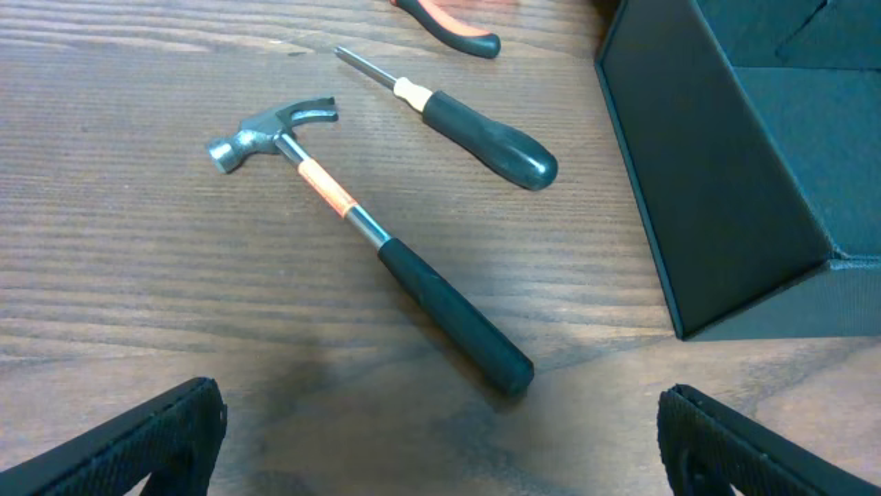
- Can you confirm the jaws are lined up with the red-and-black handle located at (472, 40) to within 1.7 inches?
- No
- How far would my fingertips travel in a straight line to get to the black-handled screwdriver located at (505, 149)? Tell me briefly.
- Roughly 6.0 inches.
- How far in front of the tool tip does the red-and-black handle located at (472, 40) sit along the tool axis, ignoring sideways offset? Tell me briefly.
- Approx. 8.7 inches.
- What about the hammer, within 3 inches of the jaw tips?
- No
